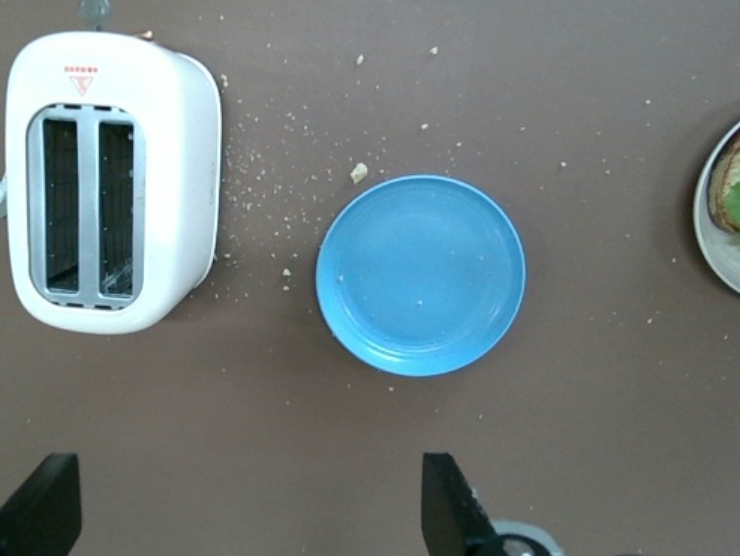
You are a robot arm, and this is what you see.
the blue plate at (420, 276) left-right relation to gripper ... Right.
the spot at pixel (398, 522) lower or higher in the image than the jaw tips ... Lower.
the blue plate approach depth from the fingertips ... 408 mm.
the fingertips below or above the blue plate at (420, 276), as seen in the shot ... Below.
